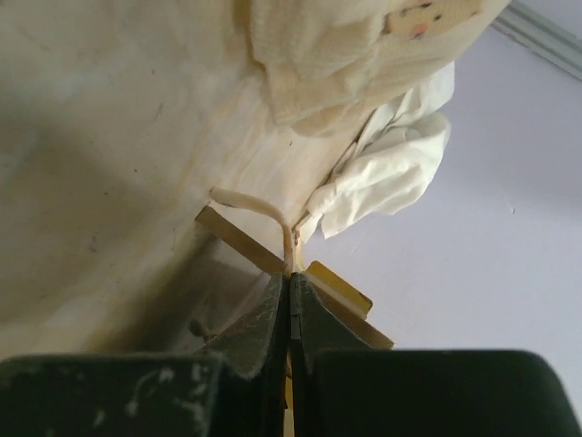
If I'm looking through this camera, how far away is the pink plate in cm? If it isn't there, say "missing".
missing
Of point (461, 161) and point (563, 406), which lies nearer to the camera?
point (563, 406)
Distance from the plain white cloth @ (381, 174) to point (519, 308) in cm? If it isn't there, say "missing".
30.2 cm
